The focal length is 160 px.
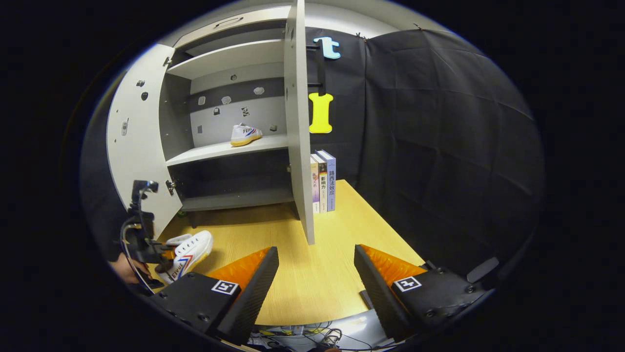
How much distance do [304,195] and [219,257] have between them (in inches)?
16.36

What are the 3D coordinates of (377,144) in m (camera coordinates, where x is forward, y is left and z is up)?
(0.987, -0.450, 0.272)

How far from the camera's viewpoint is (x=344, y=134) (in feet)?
3.284

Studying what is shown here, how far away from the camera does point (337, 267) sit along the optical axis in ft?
1.243

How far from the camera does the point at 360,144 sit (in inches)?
43.05

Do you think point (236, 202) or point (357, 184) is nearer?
point (236, 202)

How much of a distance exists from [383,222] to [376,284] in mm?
558

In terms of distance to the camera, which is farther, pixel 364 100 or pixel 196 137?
pixel 364 100

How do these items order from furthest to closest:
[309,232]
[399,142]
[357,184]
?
[357,184]
[399,142]
[309,232]

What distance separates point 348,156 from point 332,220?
0.654 m

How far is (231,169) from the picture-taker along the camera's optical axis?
0.713 metres

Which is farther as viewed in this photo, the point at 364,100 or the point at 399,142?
the point at 364,100

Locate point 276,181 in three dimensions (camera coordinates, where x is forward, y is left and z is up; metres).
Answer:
(0.656, 0.155, -0.010)

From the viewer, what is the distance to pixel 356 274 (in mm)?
348

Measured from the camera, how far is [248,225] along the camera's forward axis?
0.564 m

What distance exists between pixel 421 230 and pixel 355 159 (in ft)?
2.456

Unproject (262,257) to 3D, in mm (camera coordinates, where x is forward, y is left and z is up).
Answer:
(117, 45, -79)

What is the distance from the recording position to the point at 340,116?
36.61 inches

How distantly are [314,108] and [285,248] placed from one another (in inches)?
32.88

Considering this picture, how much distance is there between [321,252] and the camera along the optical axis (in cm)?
44.2

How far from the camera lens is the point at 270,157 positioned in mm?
741

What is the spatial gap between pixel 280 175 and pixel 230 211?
31.6cm

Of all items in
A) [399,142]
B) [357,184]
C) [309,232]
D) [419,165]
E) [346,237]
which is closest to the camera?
[309,232]
